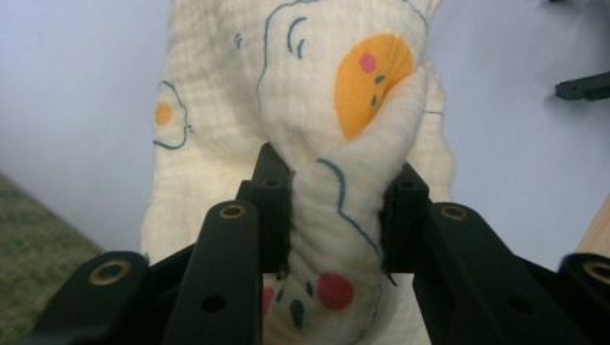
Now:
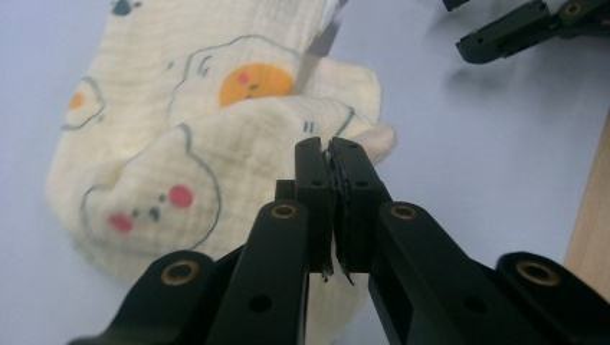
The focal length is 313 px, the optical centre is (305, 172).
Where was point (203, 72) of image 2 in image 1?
moved
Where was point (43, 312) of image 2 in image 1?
hidden
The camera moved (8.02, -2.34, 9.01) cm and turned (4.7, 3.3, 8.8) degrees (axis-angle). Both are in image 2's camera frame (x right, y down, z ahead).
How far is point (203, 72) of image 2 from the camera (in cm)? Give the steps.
In image 1: it moved, so can't triangulate
Depth by eye: about 14.8 cm
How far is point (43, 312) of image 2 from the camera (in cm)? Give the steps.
In image 1: hidden, so can't triangulate
Depth by eye: about 14.7 cm
